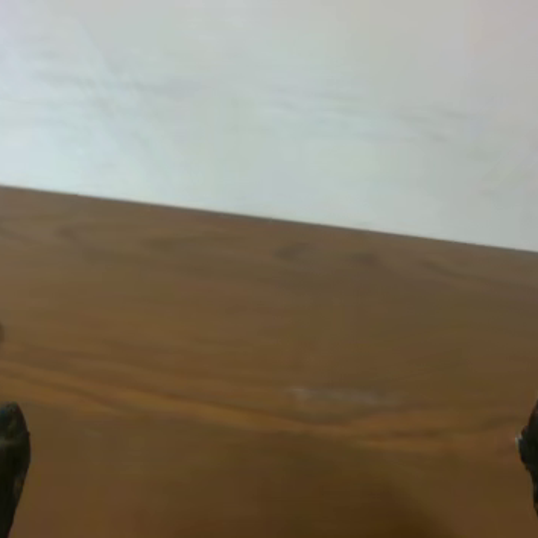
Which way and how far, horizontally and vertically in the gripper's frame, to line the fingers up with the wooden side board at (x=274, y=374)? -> 0.1 in to the right; 6.2 in down.
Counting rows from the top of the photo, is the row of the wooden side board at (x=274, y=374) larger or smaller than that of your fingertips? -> Smaller.
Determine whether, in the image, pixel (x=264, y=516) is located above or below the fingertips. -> Below.
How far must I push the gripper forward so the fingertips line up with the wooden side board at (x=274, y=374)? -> Approximately 9.4 in.
